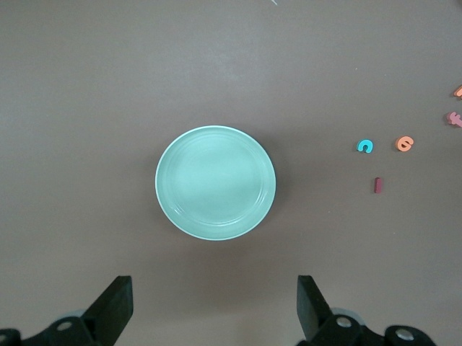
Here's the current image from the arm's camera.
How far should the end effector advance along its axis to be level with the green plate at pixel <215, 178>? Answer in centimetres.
Approx. 31.7 cm.
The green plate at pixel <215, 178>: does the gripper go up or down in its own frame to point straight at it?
It's up.
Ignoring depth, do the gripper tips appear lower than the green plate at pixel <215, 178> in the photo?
Yes.
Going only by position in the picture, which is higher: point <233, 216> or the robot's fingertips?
In the picture, point <233, 216> appears higher than the robot's fingertips.
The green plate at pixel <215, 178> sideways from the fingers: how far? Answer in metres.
My estimate is 0.021 m to the left.
